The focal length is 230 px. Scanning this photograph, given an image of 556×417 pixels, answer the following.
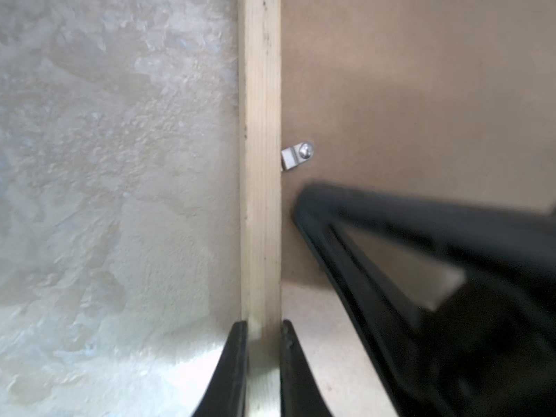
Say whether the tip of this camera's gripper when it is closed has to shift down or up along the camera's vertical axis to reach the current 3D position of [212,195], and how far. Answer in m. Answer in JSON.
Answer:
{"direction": "up", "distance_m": 0.054}

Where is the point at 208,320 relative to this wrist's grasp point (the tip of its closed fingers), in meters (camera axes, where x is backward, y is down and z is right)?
(-0.011, 0.000, -0.025)

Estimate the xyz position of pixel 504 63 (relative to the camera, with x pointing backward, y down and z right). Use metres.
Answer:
(-0.129, -0.071, 0.117)

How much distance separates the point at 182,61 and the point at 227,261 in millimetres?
84

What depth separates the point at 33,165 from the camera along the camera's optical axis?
8.5 cm

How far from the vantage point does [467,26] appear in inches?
4.80

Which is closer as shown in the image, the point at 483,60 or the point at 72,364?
the point at 72,364

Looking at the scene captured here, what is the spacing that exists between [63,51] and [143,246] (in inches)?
3.10

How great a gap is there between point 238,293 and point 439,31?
0.154m

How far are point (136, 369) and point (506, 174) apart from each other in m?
0.208

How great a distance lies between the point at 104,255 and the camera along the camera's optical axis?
0.307ft

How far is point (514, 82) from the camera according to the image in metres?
0.131

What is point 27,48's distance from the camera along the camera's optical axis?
0.267ft

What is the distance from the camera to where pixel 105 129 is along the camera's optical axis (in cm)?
9.0

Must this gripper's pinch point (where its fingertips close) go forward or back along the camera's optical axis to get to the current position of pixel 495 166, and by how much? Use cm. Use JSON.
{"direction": "forward", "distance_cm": 3.8}

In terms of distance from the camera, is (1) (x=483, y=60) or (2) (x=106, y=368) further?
(1) (x=483, y=60)

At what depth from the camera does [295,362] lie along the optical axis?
0.072 metres

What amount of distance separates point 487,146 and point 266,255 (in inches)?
5.14

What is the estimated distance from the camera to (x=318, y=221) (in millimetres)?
89

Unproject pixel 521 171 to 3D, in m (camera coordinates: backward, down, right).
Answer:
(-0.140, -0.019, 0.135)

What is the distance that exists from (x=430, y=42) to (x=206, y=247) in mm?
141

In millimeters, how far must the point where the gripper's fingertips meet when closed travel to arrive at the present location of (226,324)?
22

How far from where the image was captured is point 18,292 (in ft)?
0.283

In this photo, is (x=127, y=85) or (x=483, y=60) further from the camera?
(x=483, y=60)

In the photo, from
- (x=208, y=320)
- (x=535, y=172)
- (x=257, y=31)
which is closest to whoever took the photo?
(x=257, y=31)

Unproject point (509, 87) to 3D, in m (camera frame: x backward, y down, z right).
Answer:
(-0.131, -0.060, 0.121)

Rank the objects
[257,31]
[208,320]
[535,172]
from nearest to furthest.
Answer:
[257,31] → [208,320] → [535,172]
